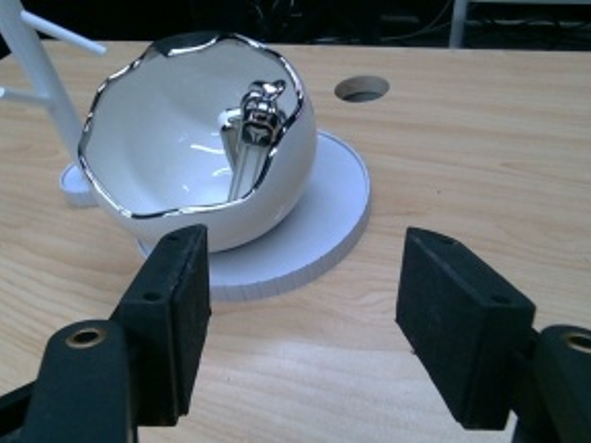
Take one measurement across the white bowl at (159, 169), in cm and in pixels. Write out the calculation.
Real size ~ 13.6 cm
Edges: (84, 130), (315, 151)
Size in pixels = sqrt((315 - 84)**2 + (151 - 130)**2) = 232 px
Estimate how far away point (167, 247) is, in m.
0.094
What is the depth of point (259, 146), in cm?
22.1
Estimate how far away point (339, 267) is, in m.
0.272
